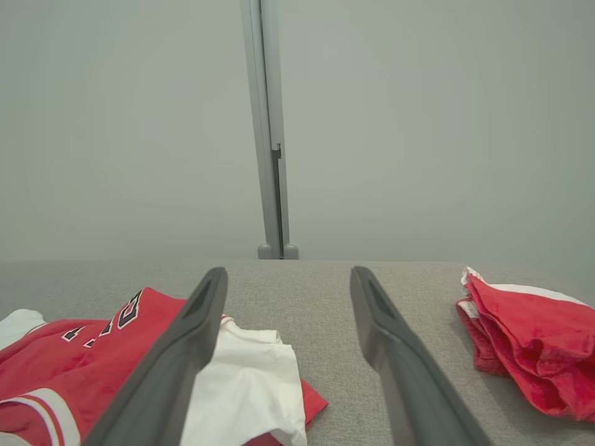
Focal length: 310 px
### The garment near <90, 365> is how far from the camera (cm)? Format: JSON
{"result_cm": 23.1}

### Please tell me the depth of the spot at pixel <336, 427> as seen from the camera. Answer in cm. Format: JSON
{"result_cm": 22.7}

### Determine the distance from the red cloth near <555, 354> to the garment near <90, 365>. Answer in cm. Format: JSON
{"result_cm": 36.1}

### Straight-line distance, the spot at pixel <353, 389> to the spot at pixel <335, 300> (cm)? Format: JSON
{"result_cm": 13.1}

